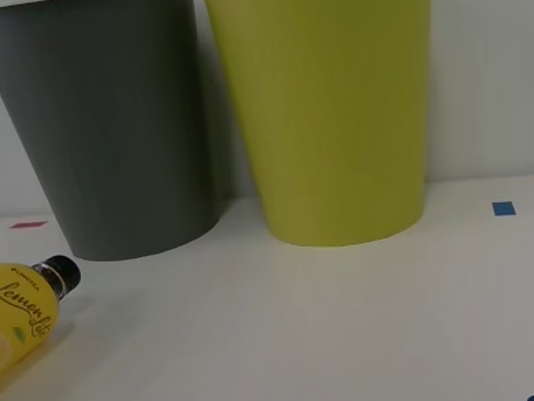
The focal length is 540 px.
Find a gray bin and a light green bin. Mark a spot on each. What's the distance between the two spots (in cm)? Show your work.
Gray bin: pixel (122, 118), depth ≈ 46.5 cm
Light green bin: pixel (334, 97), depth ≈ 42.4 cm
Difference across the image ≈ 18.4 cm
Depth difference = 46.5 - 42.4 = 4.1 cm
Straight-line distance = sqrt(difference across the image^2 + depth difference^2) = sqrt(18.4^2 + 4.1^2) = 18.9 cm
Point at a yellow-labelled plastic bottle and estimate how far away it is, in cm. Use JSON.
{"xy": [23, 319], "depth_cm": 34.5}
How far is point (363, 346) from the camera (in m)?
0.332
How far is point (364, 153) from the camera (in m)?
0.450
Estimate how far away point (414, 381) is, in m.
0.296
